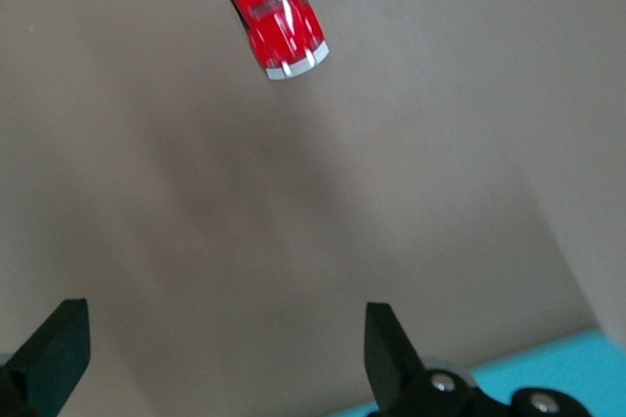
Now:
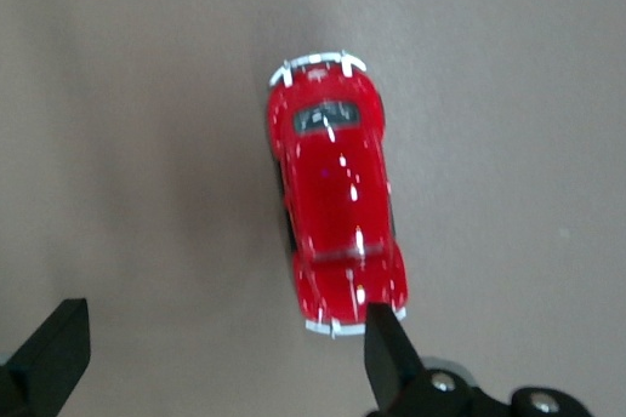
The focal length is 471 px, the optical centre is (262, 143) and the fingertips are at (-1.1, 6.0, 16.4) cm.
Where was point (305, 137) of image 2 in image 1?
out of view
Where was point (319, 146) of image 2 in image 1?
out of view
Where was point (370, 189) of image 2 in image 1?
out of view
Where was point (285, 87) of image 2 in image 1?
out of view
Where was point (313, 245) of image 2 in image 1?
[251, 9]
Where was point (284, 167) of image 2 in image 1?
out of view
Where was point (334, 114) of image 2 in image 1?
out of view
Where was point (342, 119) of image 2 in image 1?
out of view
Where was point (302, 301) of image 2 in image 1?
[262, 62]
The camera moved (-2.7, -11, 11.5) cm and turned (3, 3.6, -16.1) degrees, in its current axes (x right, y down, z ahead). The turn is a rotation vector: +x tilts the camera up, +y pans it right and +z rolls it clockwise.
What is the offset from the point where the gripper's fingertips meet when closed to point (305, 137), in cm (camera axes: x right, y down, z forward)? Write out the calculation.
Same point in image 1: out of view, so can't triangulate
Depth by eye ≈ 17.5 cm
Right of the camera = (x - centre x) · depth / focal length = (305 - 262) · 17.5 / 471 = 1.6 cm
Down from the camera = (y - centre y) · depth / focal length = (137 - 143) · 17.5 / 471 = -0.2 cm
From the fingertips = (right, down, depth) - fingertips = (1.6, -0.2, 17.5) - (-1.1, 6.0, 16.4) = (2.7, -6.2, 1.1) cm
Would closing now pinch that exact spot? no
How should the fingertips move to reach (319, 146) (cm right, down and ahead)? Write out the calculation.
Same point in image 1: out of view, so can't triangulate
Depth by eye ≈ 17.4 cm
Right of the camera = (x - centre x) · depth / focal length = (319 - 262) · 17.4 / 471 = 2.1 cm
Down from the camera = (y - centre y) · depth / focal length = (146 - 143) · 17.4 / 471 = 0.1 cm
From the fingertips = (right, down, depth) - fingertips = (2.1, 0.1, 17.4) - (-1.1, 6.0, 16.4) = (3.2, -5.9, 1.0) cm
Would closing now pinch that exact spot? no
